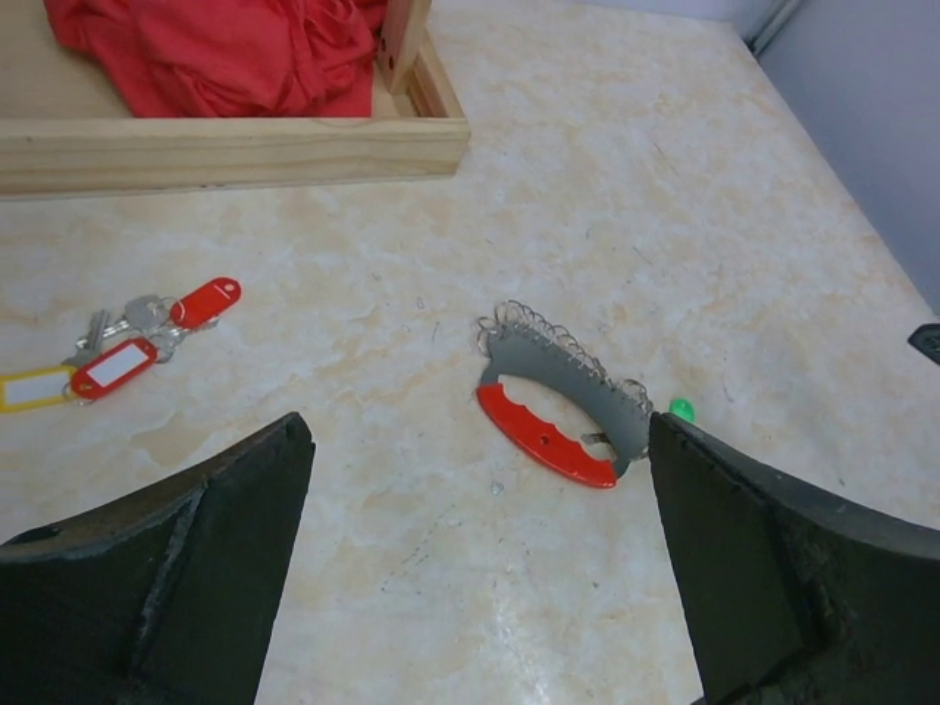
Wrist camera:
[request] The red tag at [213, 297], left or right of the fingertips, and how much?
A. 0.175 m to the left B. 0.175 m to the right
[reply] A
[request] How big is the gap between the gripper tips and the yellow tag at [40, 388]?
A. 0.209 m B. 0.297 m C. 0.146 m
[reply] B
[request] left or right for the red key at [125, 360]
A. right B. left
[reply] B
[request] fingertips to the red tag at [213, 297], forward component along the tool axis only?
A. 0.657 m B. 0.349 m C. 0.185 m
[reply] C
